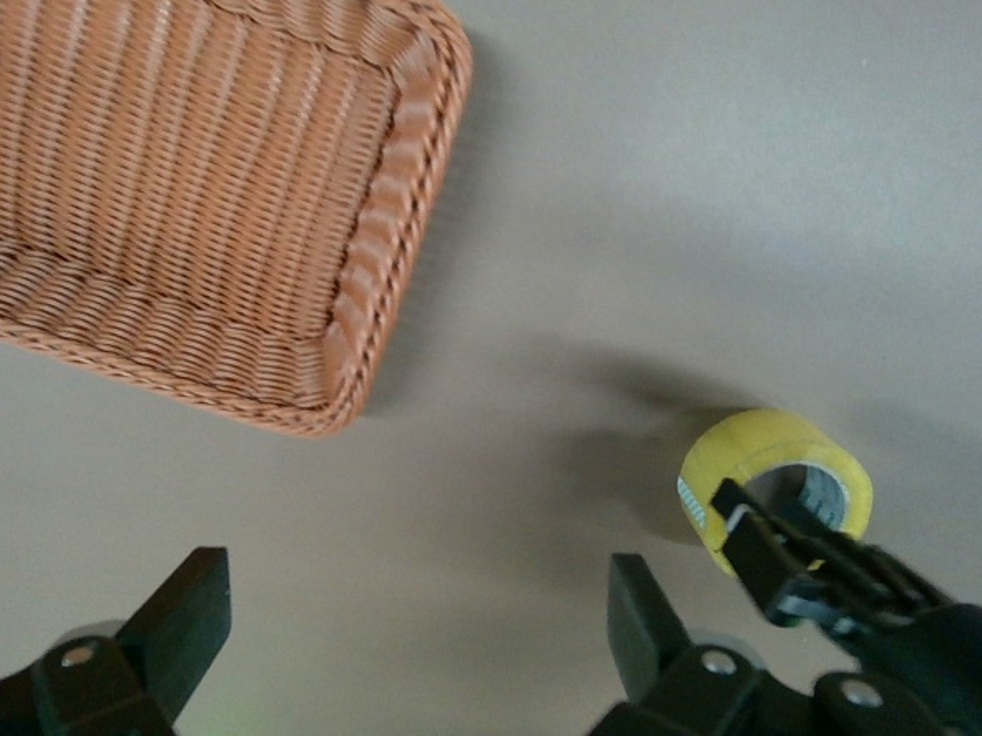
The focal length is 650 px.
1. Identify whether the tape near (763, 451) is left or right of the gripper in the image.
right
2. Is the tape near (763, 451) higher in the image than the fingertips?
yes
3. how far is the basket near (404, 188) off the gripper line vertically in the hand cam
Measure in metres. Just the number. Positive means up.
0.128
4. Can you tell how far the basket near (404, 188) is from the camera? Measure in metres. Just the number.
0.335
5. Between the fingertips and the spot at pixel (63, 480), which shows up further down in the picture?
the fingertips
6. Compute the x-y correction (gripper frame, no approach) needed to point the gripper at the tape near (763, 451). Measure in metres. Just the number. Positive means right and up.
[0.200, -0.026]
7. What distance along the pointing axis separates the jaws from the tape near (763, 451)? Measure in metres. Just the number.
0.238
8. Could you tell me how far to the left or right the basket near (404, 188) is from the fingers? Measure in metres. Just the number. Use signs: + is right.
-0.019
